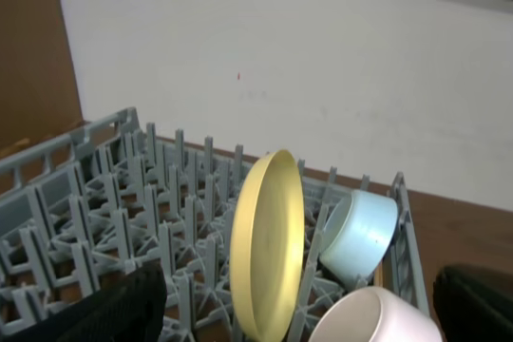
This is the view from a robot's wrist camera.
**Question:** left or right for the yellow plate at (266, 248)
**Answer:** left

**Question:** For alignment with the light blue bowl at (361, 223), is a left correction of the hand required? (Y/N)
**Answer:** N

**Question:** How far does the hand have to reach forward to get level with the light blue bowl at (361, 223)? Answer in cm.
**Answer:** 20.6 centimetres

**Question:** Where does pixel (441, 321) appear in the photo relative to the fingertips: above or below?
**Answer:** below

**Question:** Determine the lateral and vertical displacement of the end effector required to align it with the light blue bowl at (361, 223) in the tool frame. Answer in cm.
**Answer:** right by 6.5 centimetres; down by 12.6 centimetres

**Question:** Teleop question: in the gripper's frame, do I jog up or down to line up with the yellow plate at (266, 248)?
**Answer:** down

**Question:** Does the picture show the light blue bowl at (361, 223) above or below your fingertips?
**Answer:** above

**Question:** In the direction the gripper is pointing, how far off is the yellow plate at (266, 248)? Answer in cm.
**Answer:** 18.5 centimetres

